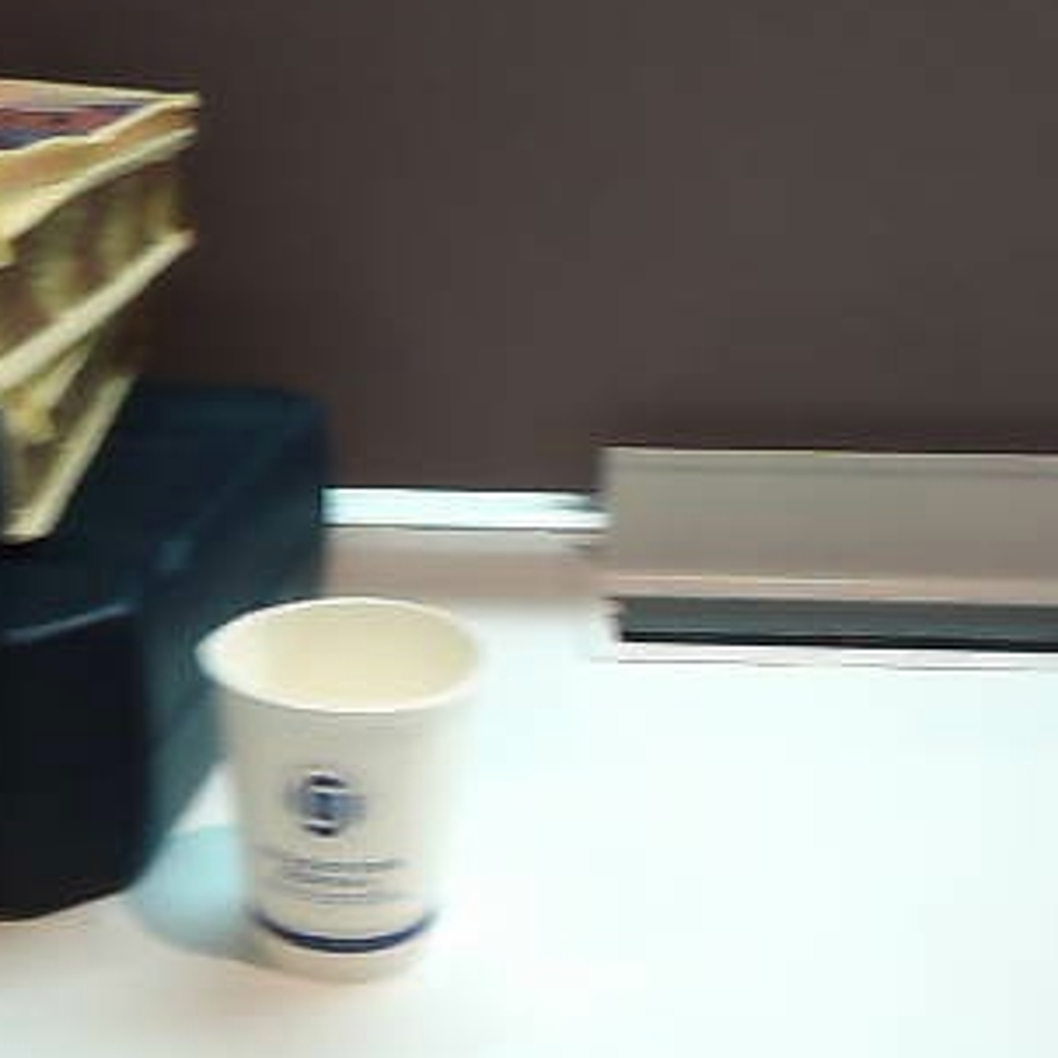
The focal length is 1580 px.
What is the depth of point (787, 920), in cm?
45.3
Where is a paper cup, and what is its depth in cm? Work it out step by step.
Location: (347, 829)
Opposite edges: (328, 599), (405, 961)
Span in the image = √((405 − 328)² + (961 − 599)²) = 370 px
True span ≈ 10.1 cm
Depth = focal length × true span ÷ span in the image = 1580 × 10.1 ÷ 370 = 43.1 cm
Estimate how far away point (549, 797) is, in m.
0.52
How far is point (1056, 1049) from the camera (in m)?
0.40
